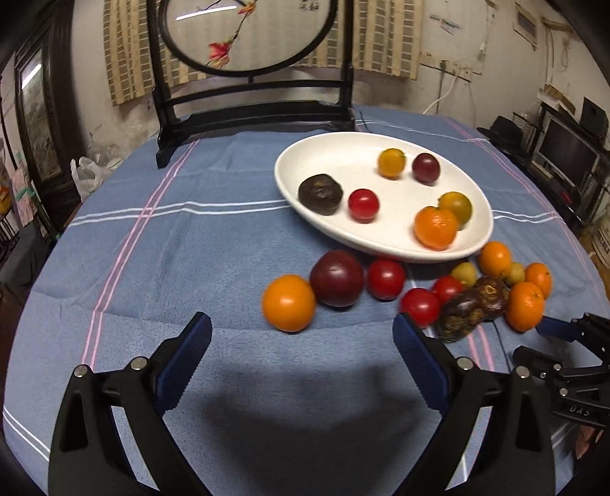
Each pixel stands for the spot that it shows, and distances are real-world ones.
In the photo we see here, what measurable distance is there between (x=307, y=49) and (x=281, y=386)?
457mm

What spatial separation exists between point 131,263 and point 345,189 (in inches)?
9.77

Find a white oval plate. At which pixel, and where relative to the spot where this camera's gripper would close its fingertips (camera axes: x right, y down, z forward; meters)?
(300,160), offset (-0.001, -0.149, 0.152)

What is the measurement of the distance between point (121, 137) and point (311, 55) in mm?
1091

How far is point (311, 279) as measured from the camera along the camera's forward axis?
0.527 ft

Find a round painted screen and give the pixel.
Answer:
(248, 34)

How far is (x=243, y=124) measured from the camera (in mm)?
380

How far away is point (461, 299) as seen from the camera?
0.427 ft

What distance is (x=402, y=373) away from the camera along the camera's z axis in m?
0.13

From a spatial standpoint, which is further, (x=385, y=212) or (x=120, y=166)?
(x=120, y=166)

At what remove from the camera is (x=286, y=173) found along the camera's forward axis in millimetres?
249

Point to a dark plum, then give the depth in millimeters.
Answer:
(336, 278), 152 millimeters

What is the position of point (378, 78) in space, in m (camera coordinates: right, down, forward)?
(0.360, -0.814, 0.846)

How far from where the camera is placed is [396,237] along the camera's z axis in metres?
0.21

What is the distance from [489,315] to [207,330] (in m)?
0.20

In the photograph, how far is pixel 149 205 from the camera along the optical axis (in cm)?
25.4

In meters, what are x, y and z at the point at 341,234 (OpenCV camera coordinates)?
(0.028, -0.012, 0.167)

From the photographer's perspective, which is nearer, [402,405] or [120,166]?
[402,405]

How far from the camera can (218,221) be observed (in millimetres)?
232

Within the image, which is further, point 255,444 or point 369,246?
point 369,246
